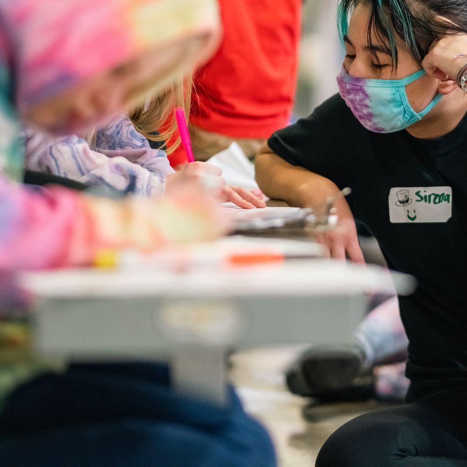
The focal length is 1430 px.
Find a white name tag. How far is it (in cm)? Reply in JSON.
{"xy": [420, 205], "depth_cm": 204.0}
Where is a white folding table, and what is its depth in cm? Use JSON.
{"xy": [200, 314], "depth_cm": 131.6}
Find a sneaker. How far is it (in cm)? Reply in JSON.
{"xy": [332, 374], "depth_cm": 274.8}
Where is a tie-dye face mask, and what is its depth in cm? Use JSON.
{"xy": [381, 101], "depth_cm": 198.3}
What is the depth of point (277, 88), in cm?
274.8
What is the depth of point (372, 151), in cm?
207.6
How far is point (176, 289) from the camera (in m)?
1.313
